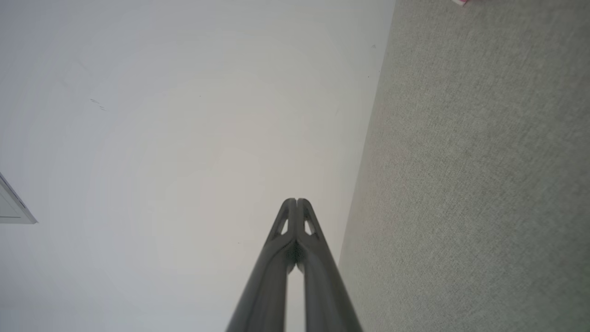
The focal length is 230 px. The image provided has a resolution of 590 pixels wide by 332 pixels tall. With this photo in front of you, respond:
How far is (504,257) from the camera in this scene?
0.128 metres

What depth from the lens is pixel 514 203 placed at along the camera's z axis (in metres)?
0.122

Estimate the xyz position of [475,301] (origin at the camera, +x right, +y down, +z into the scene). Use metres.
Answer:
(0.120, 0.079, 0.145)

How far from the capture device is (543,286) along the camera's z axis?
0.107 m

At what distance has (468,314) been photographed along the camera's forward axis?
151 millimetres

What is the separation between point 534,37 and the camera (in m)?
0.108

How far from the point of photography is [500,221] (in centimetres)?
13.0

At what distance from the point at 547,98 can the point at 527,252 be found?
0.079m

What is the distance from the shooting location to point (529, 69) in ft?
0.366

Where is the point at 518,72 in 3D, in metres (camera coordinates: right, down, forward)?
(0.123, -0.061, 0.118)

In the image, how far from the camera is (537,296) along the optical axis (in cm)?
10.9

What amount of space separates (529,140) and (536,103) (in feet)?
0.061

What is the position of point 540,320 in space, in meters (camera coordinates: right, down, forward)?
(0.126, 0.071, 0.107)

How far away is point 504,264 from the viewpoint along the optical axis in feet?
0.418
